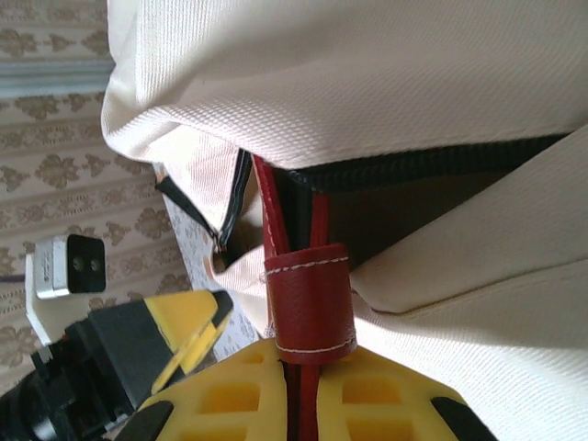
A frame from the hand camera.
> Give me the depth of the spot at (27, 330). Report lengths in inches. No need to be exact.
24 inches.
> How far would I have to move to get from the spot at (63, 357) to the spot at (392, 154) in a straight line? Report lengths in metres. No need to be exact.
0.23 metres.
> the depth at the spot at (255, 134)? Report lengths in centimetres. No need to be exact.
7 centimetres.
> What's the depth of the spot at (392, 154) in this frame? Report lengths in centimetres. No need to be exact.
7 centimetres.
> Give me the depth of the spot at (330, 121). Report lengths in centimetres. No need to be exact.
7 centimetres.
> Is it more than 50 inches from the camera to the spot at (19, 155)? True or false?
False.
